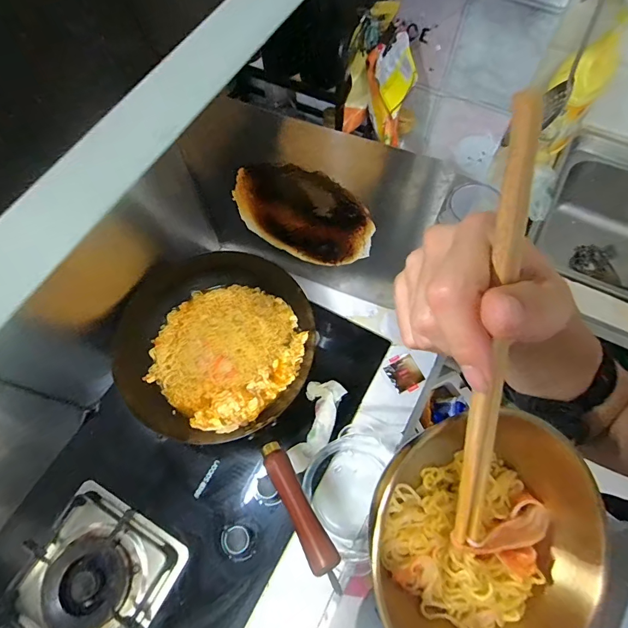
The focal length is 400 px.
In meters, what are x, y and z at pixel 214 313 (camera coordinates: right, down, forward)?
(-0.177, -0.001, 0.718)

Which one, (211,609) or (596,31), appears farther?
(596,31)

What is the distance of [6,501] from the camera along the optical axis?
71.4 centimetres

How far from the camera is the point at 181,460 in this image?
2.316ft

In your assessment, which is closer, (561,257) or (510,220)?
(510,220)

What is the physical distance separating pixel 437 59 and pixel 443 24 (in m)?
0.049

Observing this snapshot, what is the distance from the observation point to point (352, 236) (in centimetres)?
66.1

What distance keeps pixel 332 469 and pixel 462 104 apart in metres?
0.641

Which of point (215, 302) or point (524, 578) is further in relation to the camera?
point (215, 302)

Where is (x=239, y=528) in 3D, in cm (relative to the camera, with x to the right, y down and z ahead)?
(-11.7, 33.8, 63.3)

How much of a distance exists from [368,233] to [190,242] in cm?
43.5

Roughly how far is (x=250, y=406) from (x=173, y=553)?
0.251 metres

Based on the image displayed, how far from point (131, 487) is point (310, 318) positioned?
0.431 m

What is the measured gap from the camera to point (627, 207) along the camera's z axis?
1068 mm

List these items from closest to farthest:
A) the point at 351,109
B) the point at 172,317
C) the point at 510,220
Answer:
the point at 510,220 → the point at 351,109 → the point at 172,317

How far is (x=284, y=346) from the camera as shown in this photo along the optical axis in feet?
2.273

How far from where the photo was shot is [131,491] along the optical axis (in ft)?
2.282

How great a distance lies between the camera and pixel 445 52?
591mm

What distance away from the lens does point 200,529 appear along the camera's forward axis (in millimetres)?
659

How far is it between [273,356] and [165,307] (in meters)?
0.216

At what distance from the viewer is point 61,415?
755mm

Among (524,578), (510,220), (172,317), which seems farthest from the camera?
(172,317)

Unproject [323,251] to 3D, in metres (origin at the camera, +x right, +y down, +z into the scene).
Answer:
(0.017, -0.113, 0.730)
